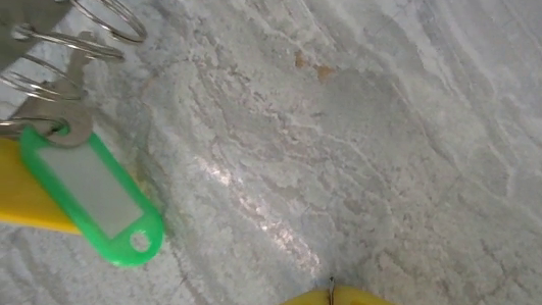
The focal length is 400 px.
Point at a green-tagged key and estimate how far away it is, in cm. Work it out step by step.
Position in the image: (84, 179)
Endpoints: (58, 147), (149, 258)
Span in the image = √((149 − 58)² + (258 − 147)²) = 144 px
Actual span ≈ 4.0 cm
Depth = focal length × actual span ÷ span in the image = 400 × 4.0 ÷ 144 = 11.1 cm
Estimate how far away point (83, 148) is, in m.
0.114
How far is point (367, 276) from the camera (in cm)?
11.0
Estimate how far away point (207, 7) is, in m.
0.116
